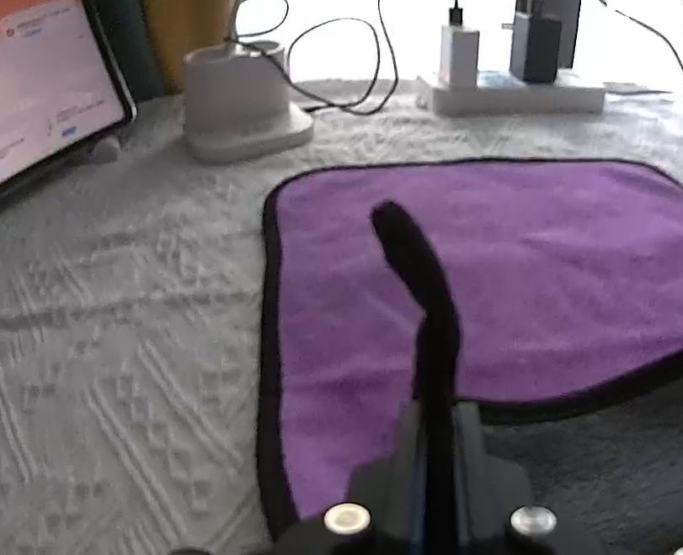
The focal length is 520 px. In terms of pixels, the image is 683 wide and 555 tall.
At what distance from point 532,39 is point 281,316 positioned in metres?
0.373

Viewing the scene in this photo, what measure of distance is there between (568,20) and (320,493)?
0.664m

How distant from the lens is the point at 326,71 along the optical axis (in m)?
0.604

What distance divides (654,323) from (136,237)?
0.986 feet

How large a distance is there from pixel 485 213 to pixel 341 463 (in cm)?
18.8

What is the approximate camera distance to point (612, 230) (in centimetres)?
28.3

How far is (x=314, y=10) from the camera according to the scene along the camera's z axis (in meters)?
0.580

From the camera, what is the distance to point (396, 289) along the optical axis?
251 millimetres

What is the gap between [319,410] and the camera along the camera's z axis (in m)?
0.196

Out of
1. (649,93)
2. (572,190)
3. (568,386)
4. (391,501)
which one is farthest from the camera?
(649,93)

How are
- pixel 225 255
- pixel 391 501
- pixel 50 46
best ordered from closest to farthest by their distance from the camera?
1. pixel 391 501
2. pixel 225 255
3. pixel 50 46

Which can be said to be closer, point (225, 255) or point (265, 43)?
point (225, 255)

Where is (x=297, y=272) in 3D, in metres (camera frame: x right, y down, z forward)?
(-0.023, -0.003, 0.267)

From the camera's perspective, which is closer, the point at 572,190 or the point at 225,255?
the point at 225,255

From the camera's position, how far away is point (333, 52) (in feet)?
1.988

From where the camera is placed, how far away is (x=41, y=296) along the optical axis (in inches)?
10.52

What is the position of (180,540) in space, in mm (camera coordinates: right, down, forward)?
(-60, 90, 158)

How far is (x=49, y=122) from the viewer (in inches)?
14.86

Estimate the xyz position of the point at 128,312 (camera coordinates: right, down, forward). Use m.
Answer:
(-0.112, 0.017, 0.254)

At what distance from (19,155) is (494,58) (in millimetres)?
594

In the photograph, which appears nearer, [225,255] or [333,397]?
[333,397]

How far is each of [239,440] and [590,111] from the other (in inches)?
18.29

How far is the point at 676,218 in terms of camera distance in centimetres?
29.1
